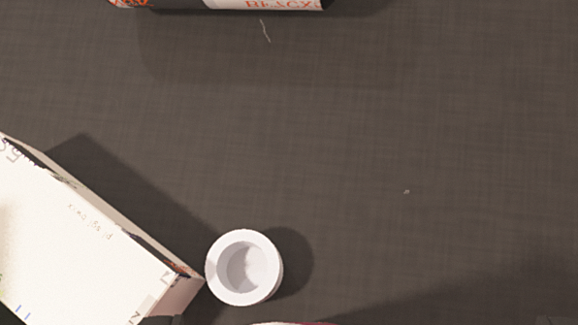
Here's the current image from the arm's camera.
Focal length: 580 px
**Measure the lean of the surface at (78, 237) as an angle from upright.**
90°

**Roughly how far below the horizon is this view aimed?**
72°

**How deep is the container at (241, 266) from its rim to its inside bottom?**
0.015 m

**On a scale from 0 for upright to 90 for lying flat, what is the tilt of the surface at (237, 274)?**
90°

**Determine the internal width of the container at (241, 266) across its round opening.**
0.023 m

